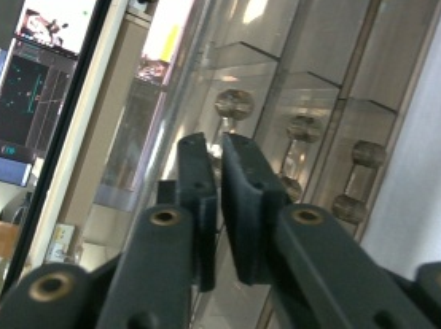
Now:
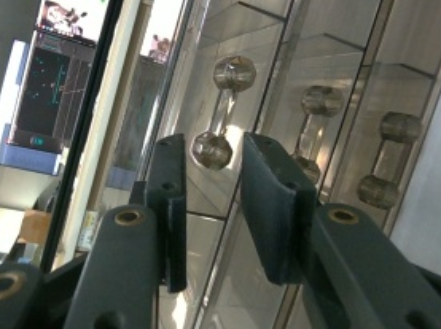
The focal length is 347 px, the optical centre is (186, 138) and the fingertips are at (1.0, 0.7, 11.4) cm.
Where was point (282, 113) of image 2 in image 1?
[270, 138]
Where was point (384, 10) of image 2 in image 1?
[357, 55]
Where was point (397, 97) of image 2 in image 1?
[366, 128]
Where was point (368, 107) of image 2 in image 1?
[342, 135]
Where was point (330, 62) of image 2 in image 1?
[312, 95]
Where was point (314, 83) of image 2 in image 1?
[298, 113]
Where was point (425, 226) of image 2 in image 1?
[388, 239]
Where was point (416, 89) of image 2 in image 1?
[382, 122]
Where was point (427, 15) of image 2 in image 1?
[392, 60]
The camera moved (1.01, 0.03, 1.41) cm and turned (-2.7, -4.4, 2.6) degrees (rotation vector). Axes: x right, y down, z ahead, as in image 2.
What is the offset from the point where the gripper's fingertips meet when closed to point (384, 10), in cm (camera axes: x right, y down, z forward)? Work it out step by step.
Same point in image 1: (357, 55)
Lens distortion: small
With the camera's turn undone = (357, 55) rotated by (2.7, 4.4, -2.6) degrees = (389, 25)
Disparity in y = 25 - 10 = 15 px
Pixels from centre = 25 - 138 = -113 px
Depth = (focal length * move down - pixels from centre * move ahead) / disparity = (347 * 0.03 - (-113) * 1.41) / 15 = (10.41 - (-159.33)) / 15 = 169.74 / 15 = 11.3 cm
Right of the camera = (x - centre x) * depth / focal length = (384 - 186) * 11.3 / 347 = 6.4 cm
Down from the camera = (y - centre y) * depth / focal length = (10 - 138) * 11.3 / 347 = -4.2 cm
From the fingertips = (right, down, depth) - fingertips = (6.4, -4.2, 11.3) - (1.0, 0.7, 11.4) = (5.4, -4.9, -0.1) cm
If I closed now, would that point be between the fingertips? no
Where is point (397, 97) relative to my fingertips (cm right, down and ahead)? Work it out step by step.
Same point in image 1: (366, 128)
Lens distortion: small
With the camera's turn undone = (366, 128) rotated by (2.7, 4.4, -2.6) degrees = (401, 102)
Disparity in y = 102 - 97 = 5 px, too small to triangulate
Estimated depth: about 11.7 cm
Right of the camera = (x - centre x) * depth / focal length = (397 - 186) * 11.7 / 347 = 7.1 cm
Down from the camera = (y - centre y) * depth / focal length = (97 - 138) * 11.7 / 347 = -1.4 cm
From the fingertips = (right, down, depth) - fingertips = (7.1, -1.4, 11.7) - (1.0, 0.7, 11.4) = (6.1, -2.1, 0.3) cm
If I closed now, would that point be between the fingertips? no
